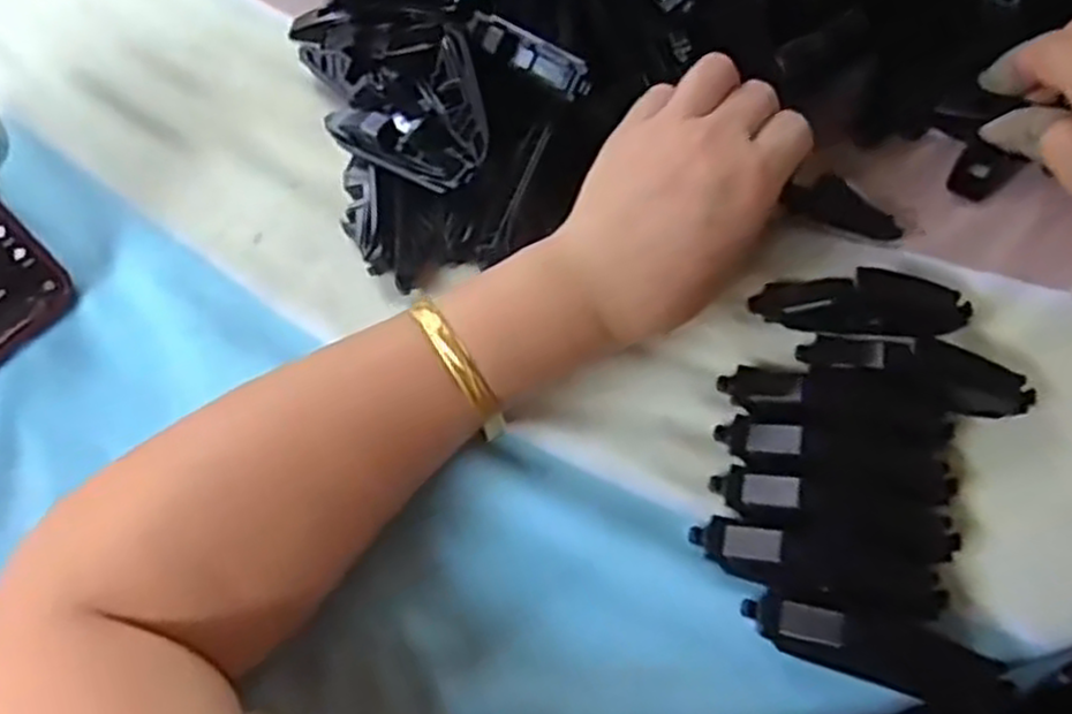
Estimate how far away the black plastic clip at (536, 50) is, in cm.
37.0
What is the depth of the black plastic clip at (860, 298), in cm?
33.0
